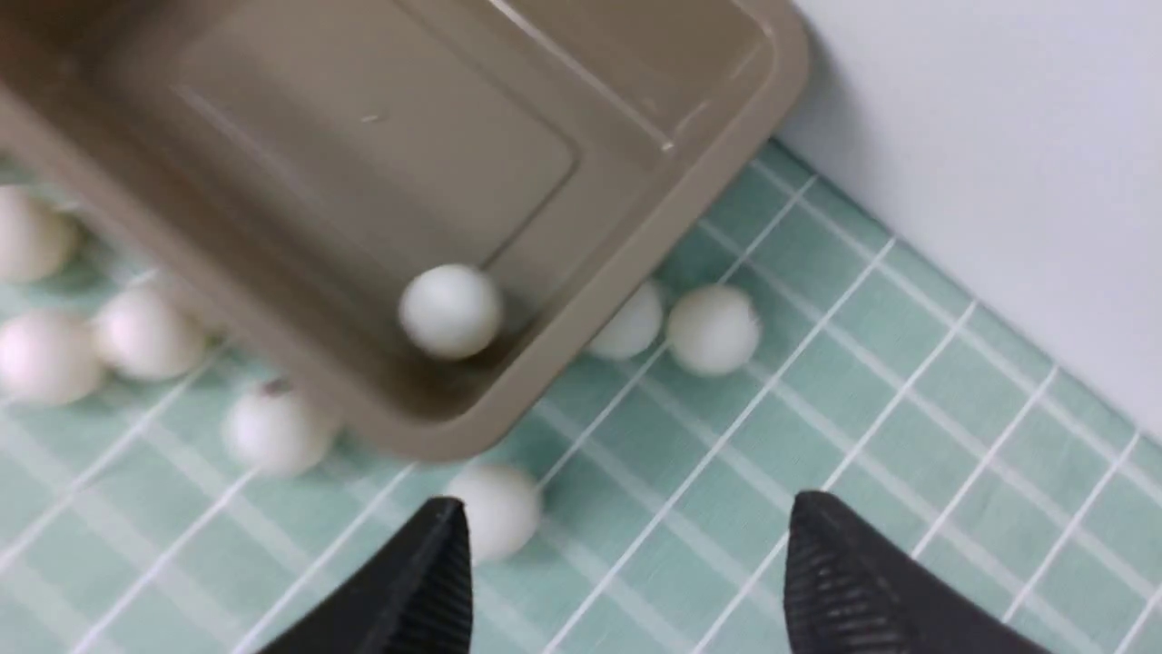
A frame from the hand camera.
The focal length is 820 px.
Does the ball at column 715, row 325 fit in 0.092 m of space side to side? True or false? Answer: True.
